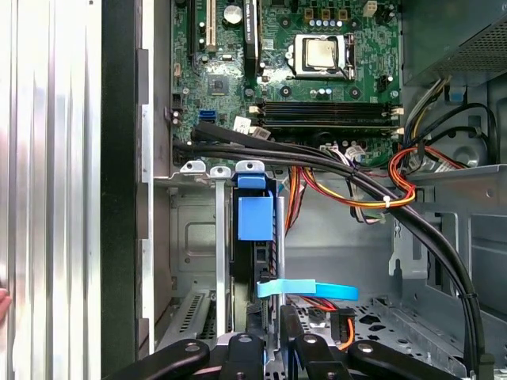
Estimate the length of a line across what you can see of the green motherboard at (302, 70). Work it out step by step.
Physical span ≈ 24.4 cm
Edges: (172, 70), (398, 70)
Span in pixels = 398 - 172 = 226 px
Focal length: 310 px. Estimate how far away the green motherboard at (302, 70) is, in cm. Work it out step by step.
Distance from the camera = focal length × physical span / span in pixels = 310 × 24.4 / 226 = 33.5 cm
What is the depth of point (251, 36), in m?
0.265
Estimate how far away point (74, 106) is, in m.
0.339
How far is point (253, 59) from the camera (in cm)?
27.0
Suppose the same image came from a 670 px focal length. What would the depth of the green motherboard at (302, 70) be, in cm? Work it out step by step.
Distance from the camera = focal length × physical span / span in pixels = 670 × 24.4 / 226 = 72.3 cm
